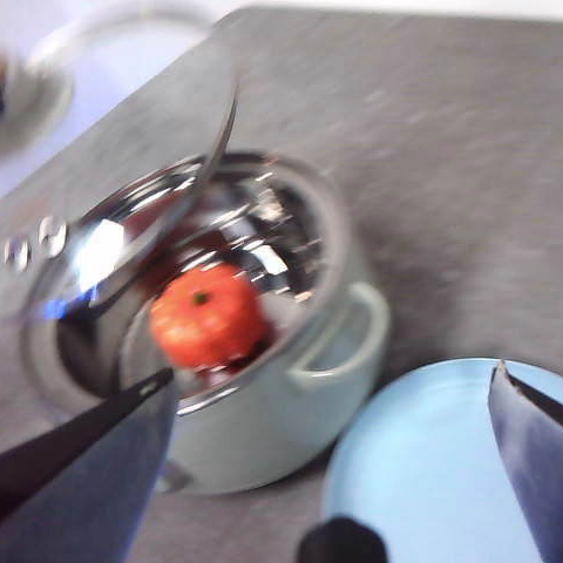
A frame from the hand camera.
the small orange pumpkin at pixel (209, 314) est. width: 79 mm
